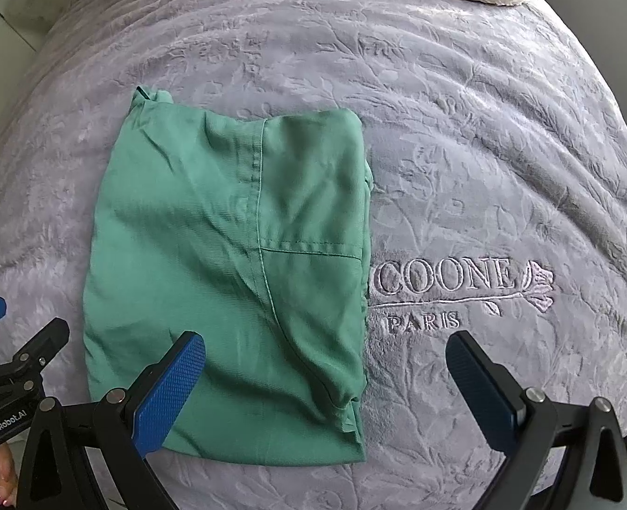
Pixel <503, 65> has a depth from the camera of 23.4 cm.
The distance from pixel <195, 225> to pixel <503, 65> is 38.1 cm.
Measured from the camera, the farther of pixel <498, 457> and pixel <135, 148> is pixel <135, 148>.
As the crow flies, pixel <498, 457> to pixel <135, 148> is 43.1 cm.
